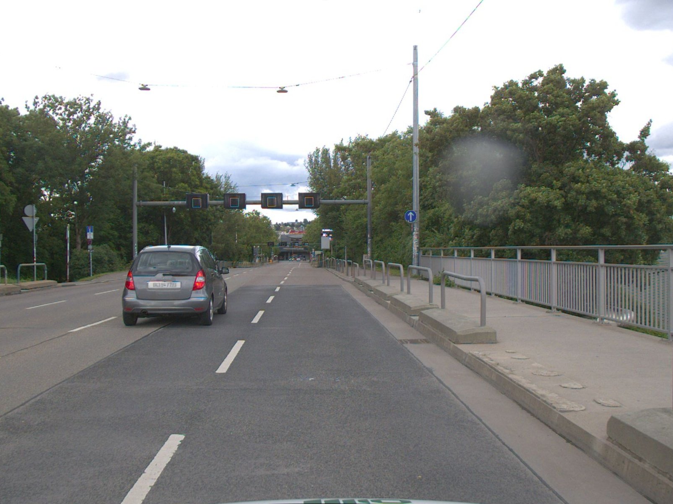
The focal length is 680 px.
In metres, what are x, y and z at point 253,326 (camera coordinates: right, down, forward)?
(-1.68, 1.43, 13.65)

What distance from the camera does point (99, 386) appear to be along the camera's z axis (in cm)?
753

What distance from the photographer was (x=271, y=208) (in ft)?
191

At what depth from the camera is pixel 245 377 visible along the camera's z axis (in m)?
8.06

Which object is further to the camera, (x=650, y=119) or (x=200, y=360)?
(x=650, y=119)

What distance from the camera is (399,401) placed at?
6.89 meters

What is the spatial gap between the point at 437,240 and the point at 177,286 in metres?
22.1

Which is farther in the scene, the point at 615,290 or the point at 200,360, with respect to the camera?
the point at 615,290

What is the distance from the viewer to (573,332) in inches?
424

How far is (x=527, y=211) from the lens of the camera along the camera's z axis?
74.1ft

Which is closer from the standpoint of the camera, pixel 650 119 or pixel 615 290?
pixel 615 290

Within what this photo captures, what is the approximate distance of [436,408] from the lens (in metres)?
6.58

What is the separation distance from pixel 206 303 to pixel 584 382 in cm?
765

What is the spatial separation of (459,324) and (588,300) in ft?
11.5

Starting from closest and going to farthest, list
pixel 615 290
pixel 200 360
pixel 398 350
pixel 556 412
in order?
pixel 556 412 → pixel 200 360 → pixel 398 350 → pixel 615 290

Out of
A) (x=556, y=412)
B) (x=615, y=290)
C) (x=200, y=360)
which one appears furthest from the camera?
(x=615, y=290)

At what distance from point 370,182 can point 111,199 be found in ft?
71.8

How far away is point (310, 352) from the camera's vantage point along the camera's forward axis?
1004 cm

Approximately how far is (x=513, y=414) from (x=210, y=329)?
784 cm

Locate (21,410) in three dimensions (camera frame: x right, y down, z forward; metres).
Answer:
(-2.98, 1.43, 6.37)

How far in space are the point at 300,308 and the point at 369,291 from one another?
504 centimetres

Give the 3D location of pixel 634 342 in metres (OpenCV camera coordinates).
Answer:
(4.16, 1.20, 9.57)

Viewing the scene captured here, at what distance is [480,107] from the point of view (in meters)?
26.7
